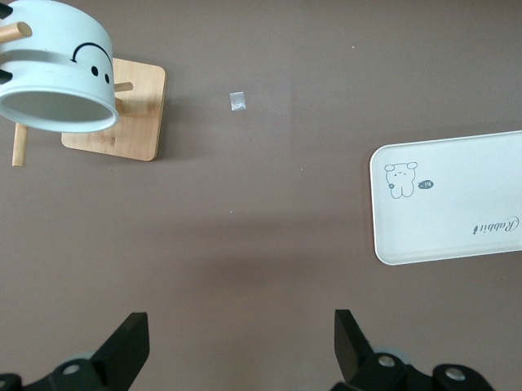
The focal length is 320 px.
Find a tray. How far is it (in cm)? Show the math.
Pixel: (446, 195)
Endpoints: (442, 140), (456, 257)
Apparent size = sqrt((456 - 442)^2 + (257 - 140)^2) = 118 px
Physical size ≈ 21.7 cm
Depth = focal length * physical size / apparent size = 320 * 21.7 / 118 = 58.8 cm
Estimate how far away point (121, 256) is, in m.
0.568
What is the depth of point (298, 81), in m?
0.537
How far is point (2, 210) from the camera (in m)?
0.553
